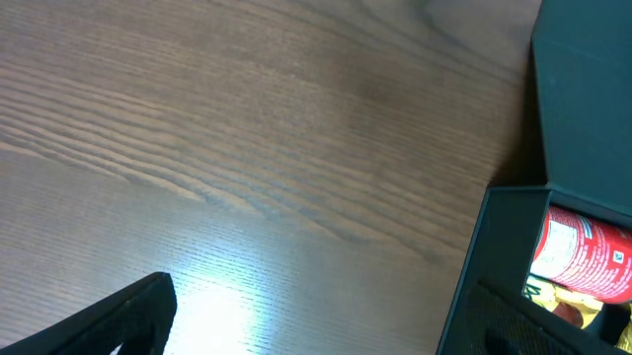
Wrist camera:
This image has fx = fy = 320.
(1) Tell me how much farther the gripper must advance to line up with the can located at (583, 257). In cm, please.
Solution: 12.6
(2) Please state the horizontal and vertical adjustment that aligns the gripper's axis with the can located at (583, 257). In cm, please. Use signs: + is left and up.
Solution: -20.9, -9.4
